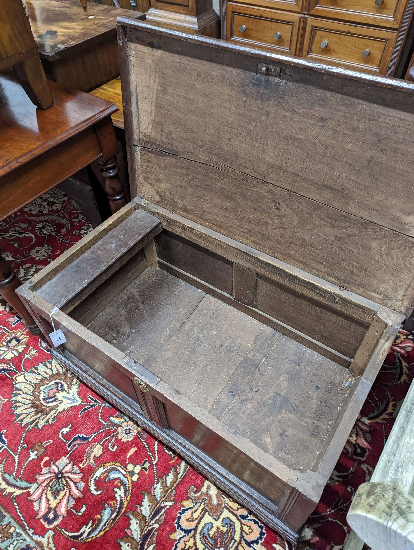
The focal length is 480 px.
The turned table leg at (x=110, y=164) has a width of 0.2 feet.
